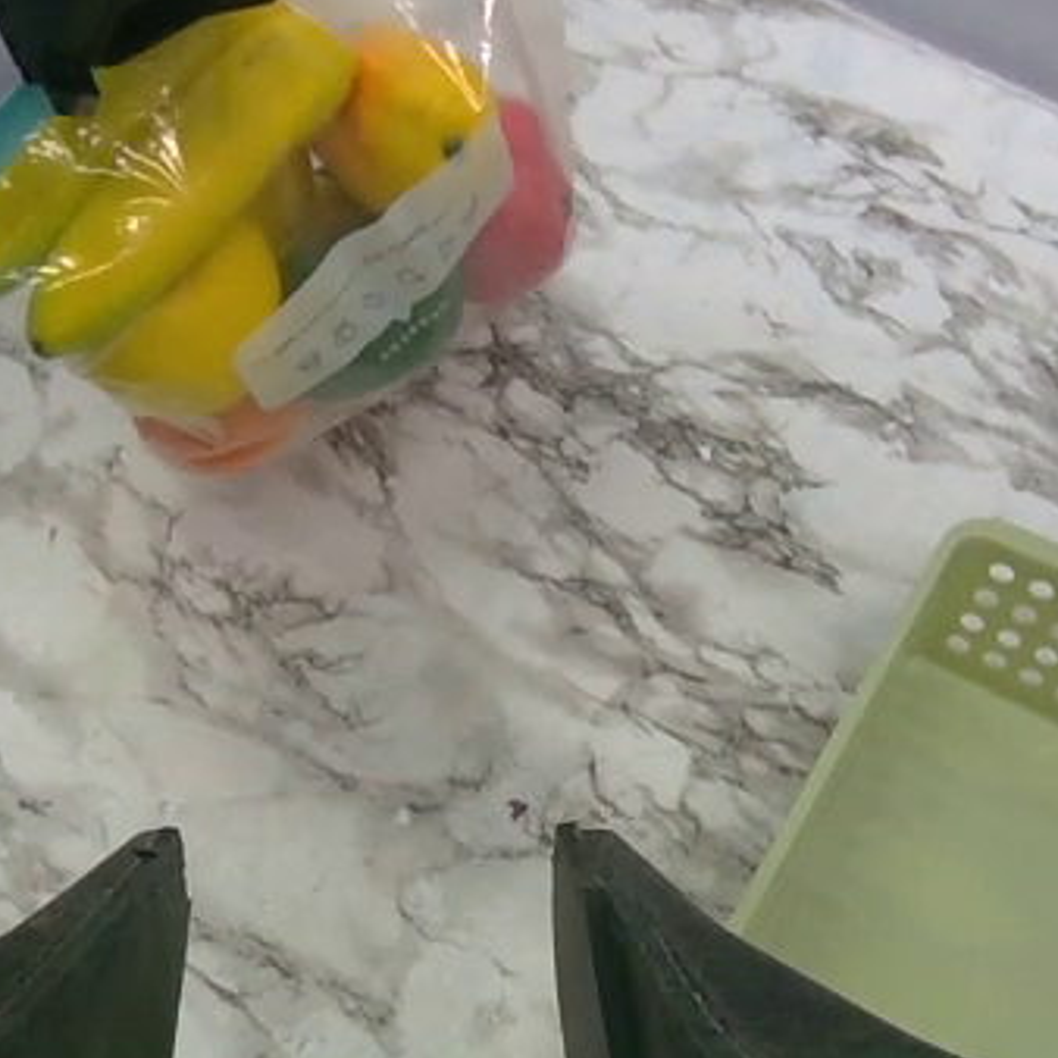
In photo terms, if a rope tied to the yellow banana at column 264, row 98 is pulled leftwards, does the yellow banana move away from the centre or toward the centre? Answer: away from the centre
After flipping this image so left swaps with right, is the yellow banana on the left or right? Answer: right
